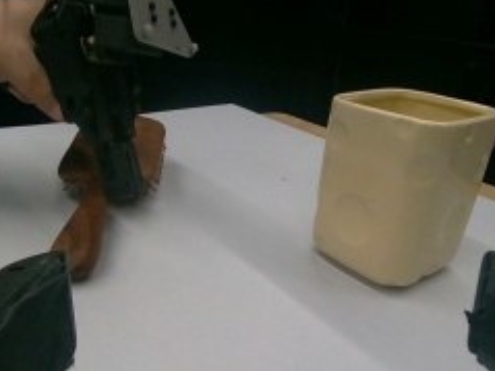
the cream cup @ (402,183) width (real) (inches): 3.8
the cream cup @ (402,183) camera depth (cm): 25.1
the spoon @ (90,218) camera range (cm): 30.3
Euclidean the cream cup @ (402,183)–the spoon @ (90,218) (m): 0.199
